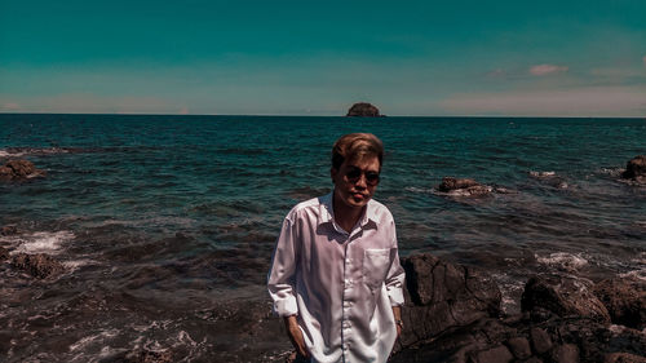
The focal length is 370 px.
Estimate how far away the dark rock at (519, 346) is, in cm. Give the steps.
Edge pixels: (508, 347), (531, 347)
Physical size ~ 27.4 cm
Apparent size = 531 - 508 = 23 px
Distance from the camera = focal length * physical size / apparent size = 370 * 27.4 / 23 = 440.8 cm
